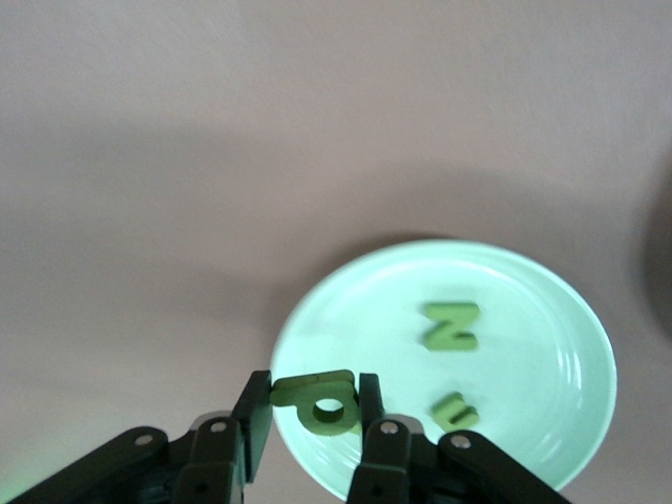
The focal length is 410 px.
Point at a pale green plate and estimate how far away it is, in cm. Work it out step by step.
Position in the image: (538, 380)
Opposite edges: (318, 285), (614, 403)
Size in pixels = √((614 - 318)² + (403 - 285)²) = 319 px
True size ≈ 17.9 cm
Depth = focal length · true size / size in pixels = 410 · 17.9 / 319 = 23.0 cm
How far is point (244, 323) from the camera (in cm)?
26.7
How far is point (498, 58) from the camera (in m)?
0.204
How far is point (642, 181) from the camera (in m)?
0.215
